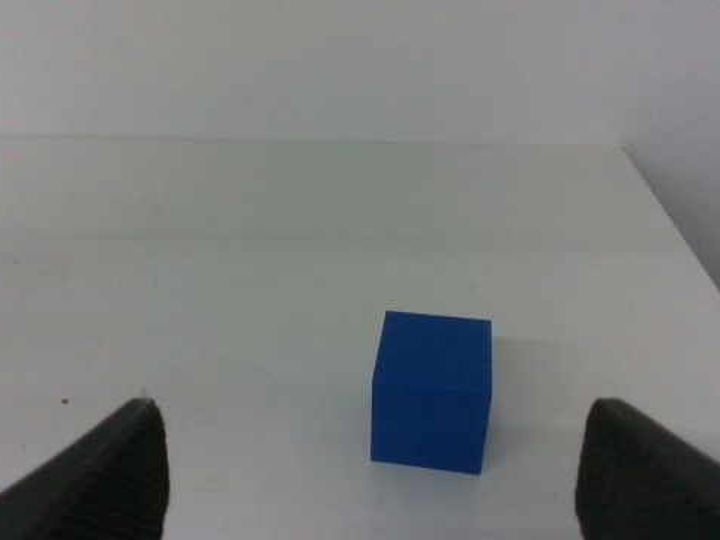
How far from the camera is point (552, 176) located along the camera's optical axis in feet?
1.90

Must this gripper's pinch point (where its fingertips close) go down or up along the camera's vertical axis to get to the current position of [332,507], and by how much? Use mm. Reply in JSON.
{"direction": "down", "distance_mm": 72}

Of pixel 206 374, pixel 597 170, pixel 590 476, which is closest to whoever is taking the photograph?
pixel 590 476

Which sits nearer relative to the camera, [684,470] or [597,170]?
[684,470]

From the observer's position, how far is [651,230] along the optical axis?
0.51 metres

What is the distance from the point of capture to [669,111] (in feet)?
2.00

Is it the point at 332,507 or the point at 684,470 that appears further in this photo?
the point at 332,507

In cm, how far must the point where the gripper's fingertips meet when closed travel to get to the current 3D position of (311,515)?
19.1

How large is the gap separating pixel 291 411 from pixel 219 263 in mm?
148

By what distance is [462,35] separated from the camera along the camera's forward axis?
0.58 m

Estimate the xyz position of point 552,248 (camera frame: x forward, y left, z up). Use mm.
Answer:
(481, -135, 15)

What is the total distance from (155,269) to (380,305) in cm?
15.1

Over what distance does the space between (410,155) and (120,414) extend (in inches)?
20.74

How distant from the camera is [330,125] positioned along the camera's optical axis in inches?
24.78

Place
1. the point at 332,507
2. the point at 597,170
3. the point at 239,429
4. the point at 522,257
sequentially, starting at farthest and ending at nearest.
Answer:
the point at 597,170 > the point at 522,257 > the point at 239,429 > the point at 332,507

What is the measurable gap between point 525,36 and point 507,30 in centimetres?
1.6

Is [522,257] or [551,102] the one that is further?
[551,102]

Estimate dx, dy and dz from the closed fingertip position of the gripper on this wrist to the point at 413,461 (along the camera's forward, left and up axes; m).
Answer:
(0.190, -0.021, -0.055)

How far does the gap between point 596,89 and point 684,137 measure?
96 millimetres

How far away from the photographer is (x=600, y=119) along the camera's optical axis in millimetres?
617

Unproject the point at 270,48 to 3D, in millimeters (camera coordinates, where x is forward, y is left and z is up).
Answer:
(592, 78, 193)

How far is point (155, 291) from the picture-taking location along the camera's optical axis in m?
0.42

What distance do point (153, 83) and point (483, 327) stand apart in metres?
0.43

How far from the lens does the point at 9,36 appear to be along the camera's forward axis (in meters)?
0.59

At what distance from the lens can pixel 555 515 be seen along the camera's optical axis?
0.30 meters

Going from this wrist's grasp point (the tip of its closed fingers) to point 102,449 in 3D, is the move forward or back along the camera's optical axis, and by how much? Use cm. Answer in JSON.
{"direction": "back", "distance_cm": 2.6}

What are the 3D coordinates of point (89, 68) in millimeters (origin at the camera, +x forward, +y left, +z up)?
(608, 244, 182)
